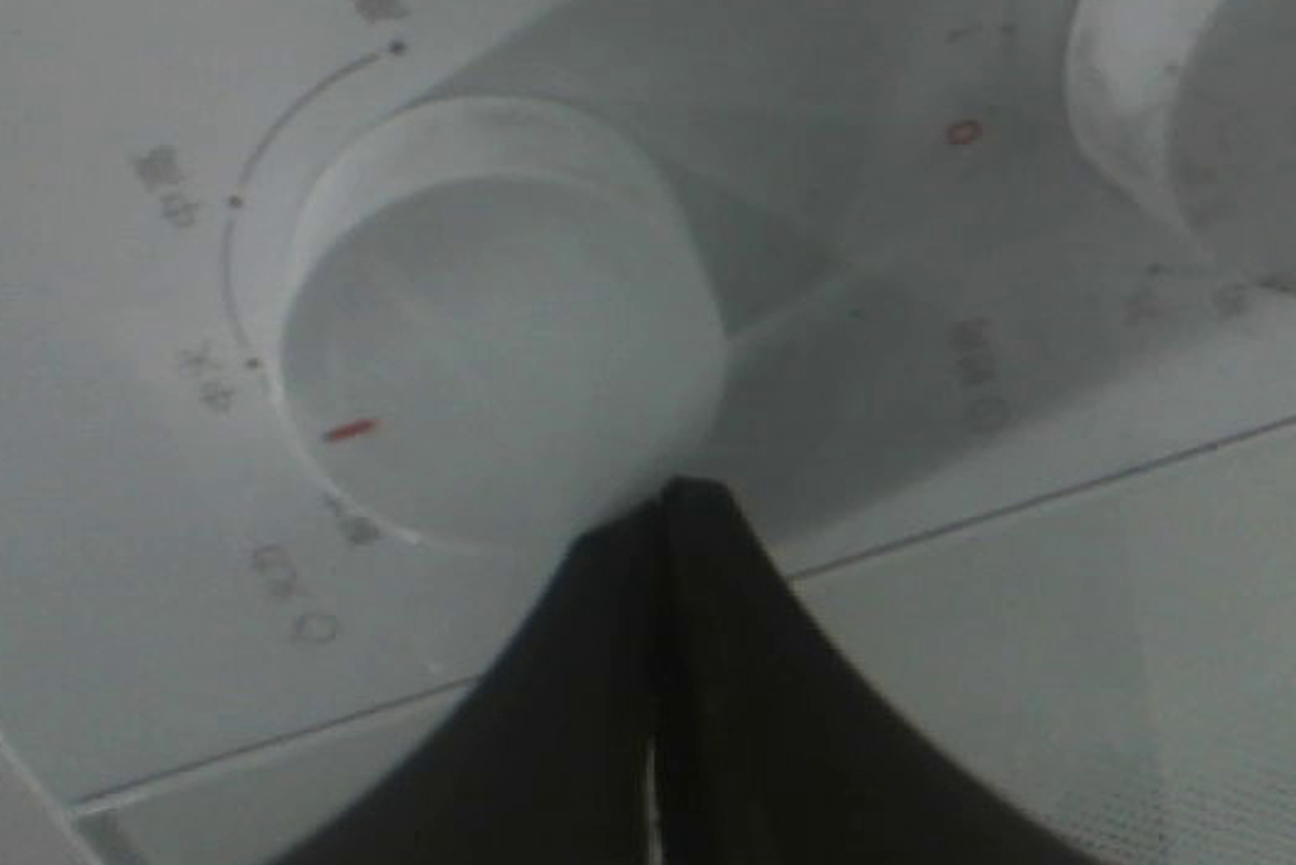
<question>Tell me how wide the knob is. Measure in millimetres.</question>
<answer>37 millimeters</answer>
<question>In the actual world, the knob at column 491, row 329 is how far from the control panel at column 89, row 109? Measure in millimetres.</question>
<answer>39 millimeters</answer>
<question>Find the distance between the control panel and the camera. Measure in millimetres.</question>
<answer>102 millimeters</answer>
